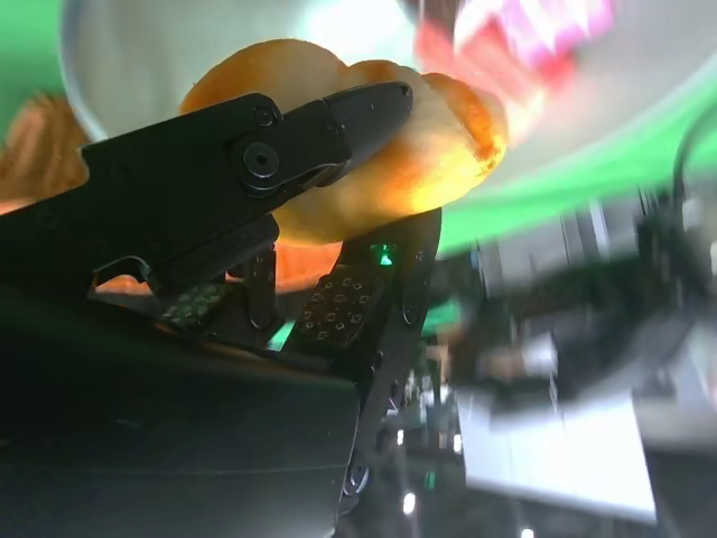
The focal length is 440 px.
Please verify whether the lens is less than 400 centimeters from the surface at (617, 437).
Yes.
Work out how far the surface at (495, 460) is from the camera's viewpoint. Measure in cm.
261.8 centimeters.
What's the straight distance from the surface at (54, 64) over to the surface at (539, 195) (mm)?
493 millimeters.
